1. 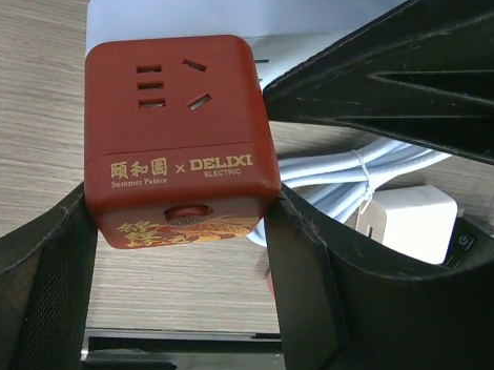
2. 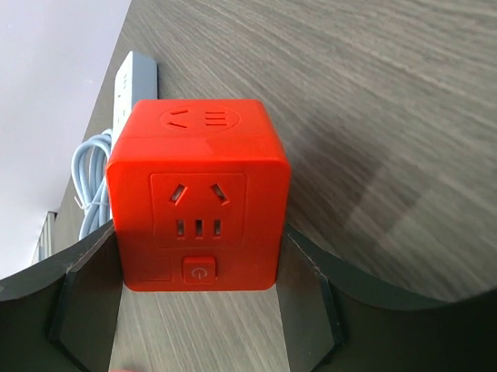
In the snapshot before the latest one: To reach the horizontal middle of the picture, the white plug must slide left.
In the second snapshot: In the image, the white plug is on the left.
